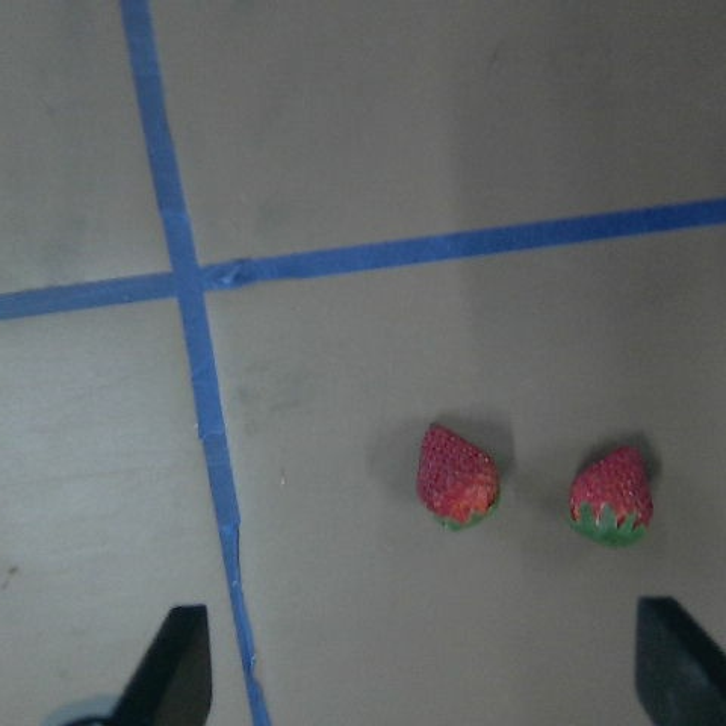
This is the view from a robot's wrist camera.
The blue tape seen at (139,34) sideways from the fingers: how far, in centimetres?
left 9.2 centimetres

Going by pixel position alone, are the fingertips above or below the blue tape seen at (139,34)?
below

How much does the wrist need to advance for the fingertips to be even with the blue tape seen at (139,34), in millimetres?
102 millimetres

